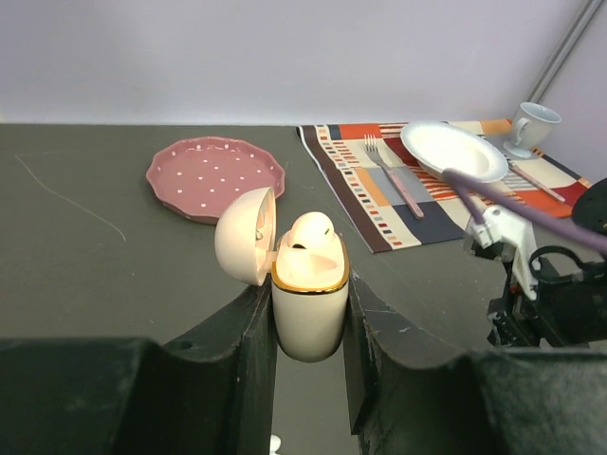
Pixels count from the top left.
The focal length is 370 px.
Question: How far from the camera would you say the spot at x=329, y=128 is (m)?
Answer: 0.724 meters

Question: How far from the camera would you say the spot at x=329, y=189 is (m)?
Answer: 0.601 meters

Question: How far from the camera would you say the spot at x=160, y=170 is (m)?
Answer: 0.538 meters

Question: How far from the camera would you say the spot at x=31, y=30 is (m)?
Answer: 0.526 meters

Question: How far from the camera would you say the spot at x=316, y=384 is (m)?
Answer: 0.367 meters

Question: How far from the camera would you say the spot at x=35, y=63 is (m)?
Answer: 0.553 meters

